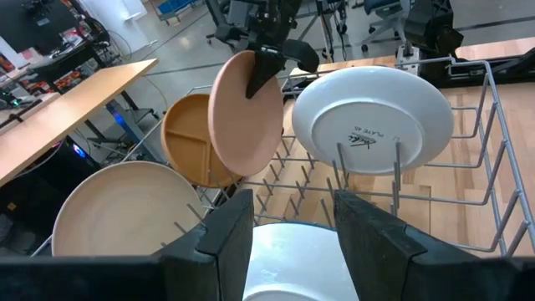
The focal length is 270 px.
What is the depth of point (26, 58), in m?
2.19
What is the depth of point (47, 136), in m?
1.45
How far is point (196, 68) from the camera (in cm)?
372.9
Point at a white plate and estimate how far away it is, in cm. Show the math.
Pixel: (366, 107)
Edge pixels: (292, 120), (452, 120)
Span in pixels = 452 − 292 = 160 px
Actual span ≈ 19.0 cm
Depth = focal length × actual span / span in pixels = 270 × 19.0 / 160 = 32.1 cm
